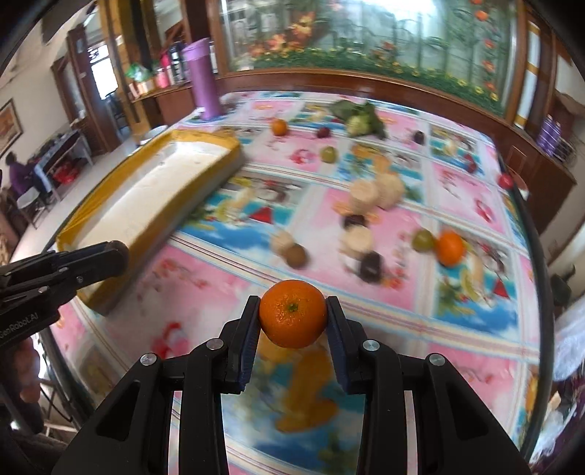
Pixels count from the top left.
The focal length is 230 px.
Less than 15 centimetres between the lens and the tray at (153, 205)? Answer yes or no.
no

Please tell me the depth of the green fruit at (423, 239) as seen from the camera. Round it. Don't use digits.
nineteen centimetres

Which sits closer to the camera, pixel (262, 394) or the brown fruit at (296, 255), in this frame?
pixel (262, 394)

Say whether the orange at (293, 313) is located less than 5 centimetres from the camera that shot this. Answer yes or no.
no

Is pixel (256, 154) less than 22 centimetres from the camera? Answer yes or no.
no

how far is it the tray at (153, 205) to the brown fruit at (296, 255)
Round it. Don't use digits.
twenty-three centimetres

Along the viewing direction, how far away is pixel (175, 99)? Round it. Don't use digits.
one hundred twenty-two centimetres

